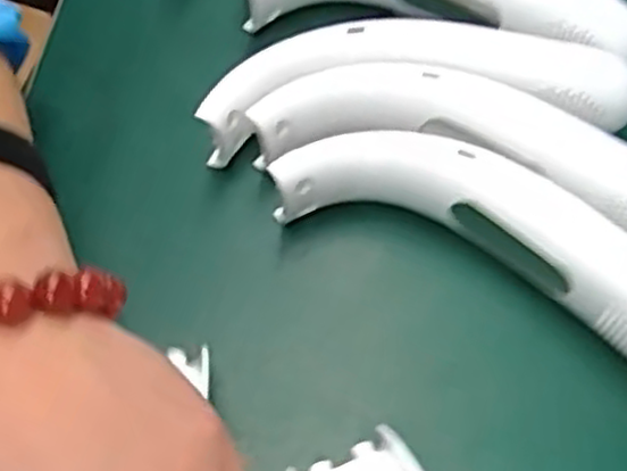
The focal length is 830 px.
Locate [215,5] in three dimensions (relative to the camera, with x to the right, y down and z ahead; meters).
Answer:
(-0.055, -0.129, 0.457)

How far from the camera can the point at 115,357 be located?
0.267 metres

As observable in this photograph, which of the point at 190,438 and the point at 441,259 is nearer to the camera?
the point at 190,438

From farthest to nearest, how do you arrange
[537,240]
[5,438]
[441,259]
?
[441,259], [537,240], [5,438]

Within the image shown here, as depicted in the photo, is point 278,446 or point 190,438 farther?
point 278,446

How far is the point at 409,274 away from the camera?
379 millimetres

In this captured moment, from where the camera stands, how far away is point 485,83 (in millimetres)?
361

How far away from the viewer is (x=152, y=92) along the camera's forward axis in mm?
414

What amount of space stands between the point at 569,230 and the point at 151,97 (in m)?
0.212

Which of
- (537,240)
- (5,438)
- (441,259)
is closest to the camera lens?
(5,438)

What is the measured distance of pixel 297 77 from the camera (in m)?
0.374

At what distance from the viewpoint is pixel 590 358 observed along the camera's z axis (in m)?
0.355

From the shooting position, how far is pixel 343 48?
15.06 inches

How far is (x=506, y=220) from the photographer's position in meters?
0.342

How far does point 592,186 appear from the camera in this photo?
342 millimetres

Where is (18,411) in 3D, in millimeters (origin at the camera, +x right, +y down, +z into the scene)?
(-85, 50, 242)

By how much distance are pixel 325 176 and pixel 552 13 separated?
13.6 centimetres

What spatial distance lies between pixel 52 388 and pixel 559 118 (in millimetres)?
229

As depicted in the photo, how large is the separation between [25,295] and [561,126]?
22.5cm

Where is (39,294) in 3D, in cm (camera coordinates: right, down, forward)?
(-8.5, 1.8, 25.9)

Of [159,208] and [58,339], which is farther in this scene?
[159,208]

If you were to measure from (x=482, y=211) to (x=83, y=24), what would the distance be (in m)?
0.239
